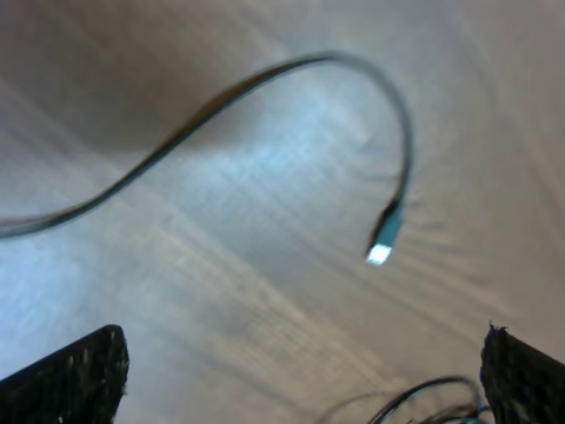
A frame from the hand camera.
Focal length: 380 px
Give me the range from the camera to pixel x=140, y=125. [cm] 21.9 centimetres
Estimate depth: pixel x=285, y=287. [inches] 11.1 inches
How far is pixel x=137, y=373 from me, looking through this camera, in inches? 11.1 inches
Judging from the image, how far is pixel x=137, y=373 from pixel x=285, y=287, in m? 0.123 metres
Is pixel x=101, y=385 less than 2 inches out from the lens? no
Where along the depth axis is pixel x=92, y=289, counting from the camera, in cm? 24.9 centimetres
